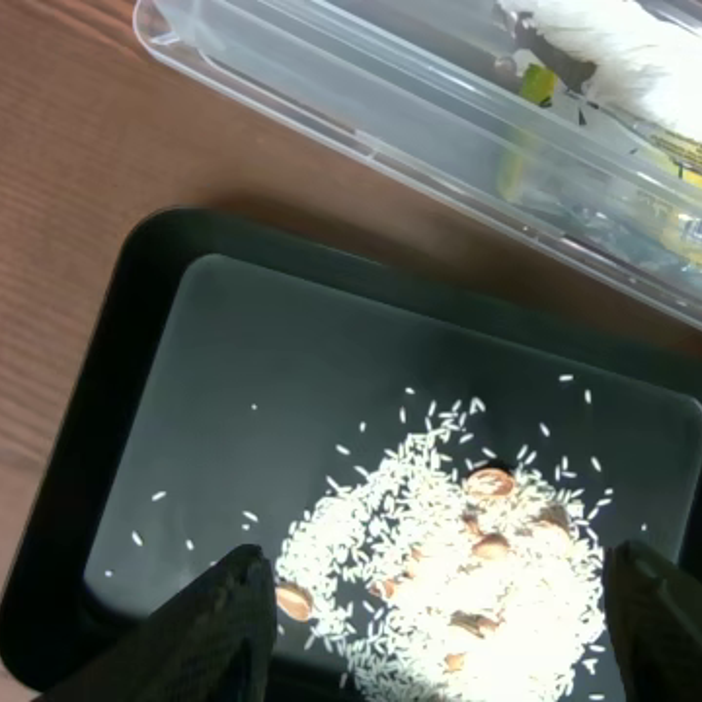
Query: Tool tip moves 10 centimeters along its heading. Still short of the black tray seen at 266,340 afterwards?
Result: Yes
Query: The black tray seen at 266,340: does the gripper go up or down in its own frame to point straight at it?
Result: Shift down.
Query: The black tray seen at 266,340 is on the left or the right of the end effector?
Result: Left, no doubt.
